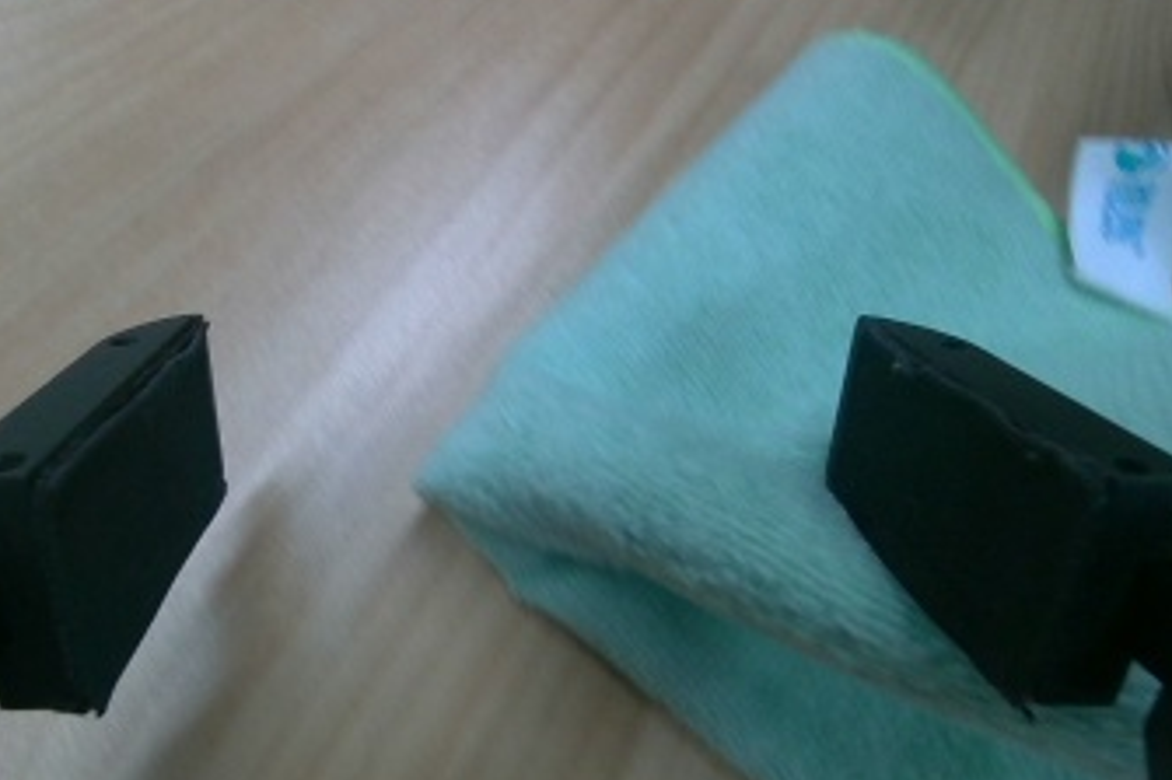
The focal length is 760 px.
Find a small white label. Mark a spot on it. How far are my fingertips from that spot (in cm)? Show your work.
Where the fingertips would meet: at (547, 381), depth ≈ 11.2 cm
Small white label: at (1142, 180), depth ≈ 14.1 cm
Ahead = object depth - fingertip depth = 14.1 - 11.2 = 2.9 cm
Right of the fingertips ≈ 11.4 cm
Down from the fingertips ≈ -3.7 cm
Distance = √(ahead² + right² + down²) = √(2.9² + 11.4² + (-3.7)²) = 12.3 cm
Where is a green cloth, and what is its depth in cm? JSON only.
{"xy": [624, 473], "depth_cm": 9.6}
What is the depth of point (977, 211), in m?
0.143
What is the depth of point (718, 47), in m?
0.178
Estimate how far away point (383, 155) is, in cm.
15.3
